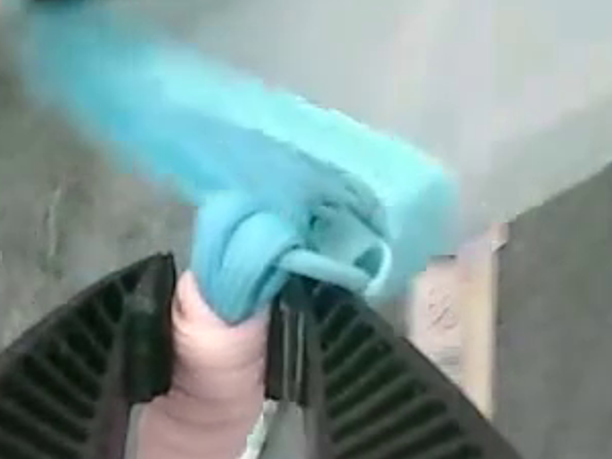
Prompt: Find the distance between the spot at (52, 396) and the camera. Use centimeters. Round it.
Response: Approximately 10 centimeters.

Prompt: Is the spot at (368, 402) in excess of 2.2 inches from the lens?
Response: yep

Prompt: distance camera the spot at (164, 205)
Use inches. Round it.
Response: It's about 11 inches away.

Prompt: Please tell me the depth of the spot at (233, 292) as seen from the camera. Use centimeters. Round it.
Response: Roughly 12 centimeters.

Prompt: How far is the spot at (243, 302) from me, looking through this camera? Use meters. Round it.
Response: Maybe 0.12 meters.

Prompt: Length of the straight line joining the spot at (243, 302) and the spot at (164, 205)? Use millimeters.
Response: My estimate is 158 millimeters.

